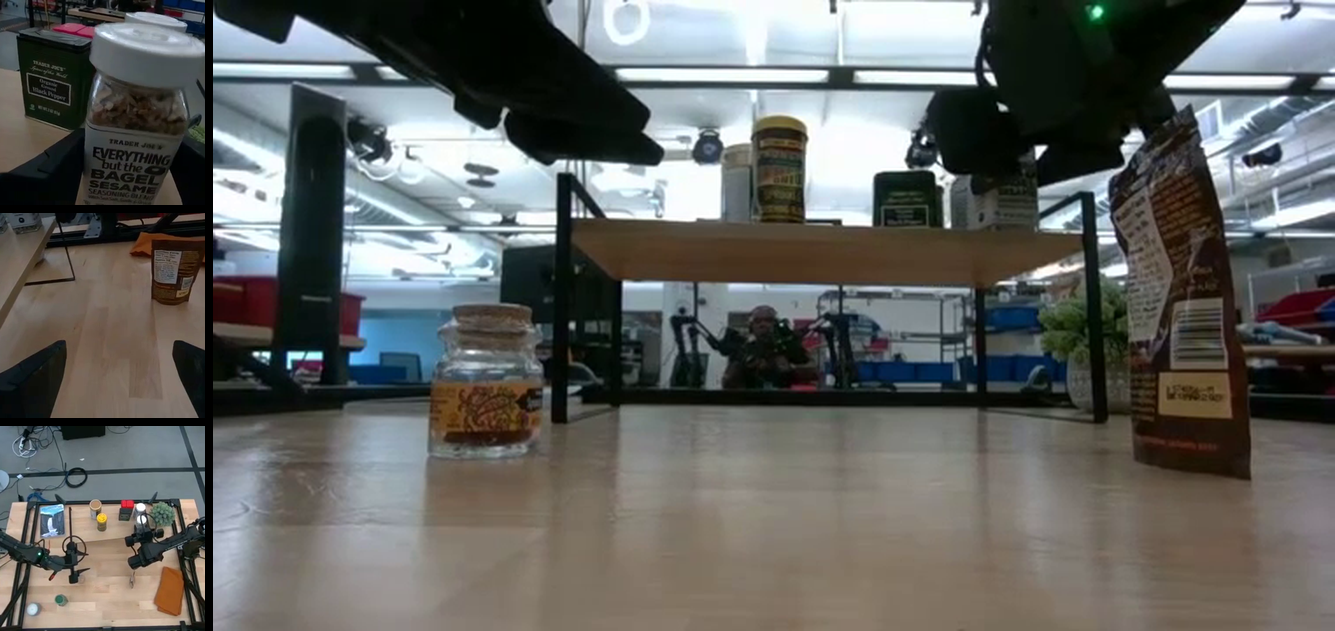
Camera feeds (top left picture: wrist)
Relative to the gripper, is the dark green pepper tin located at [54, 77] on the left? yep
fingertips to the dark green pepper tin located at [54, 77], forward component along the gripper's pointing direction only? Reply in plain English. The gripper's remaining advance to be level with the dark green pepper tin located at [54, 77] is 5.7 centimetres.
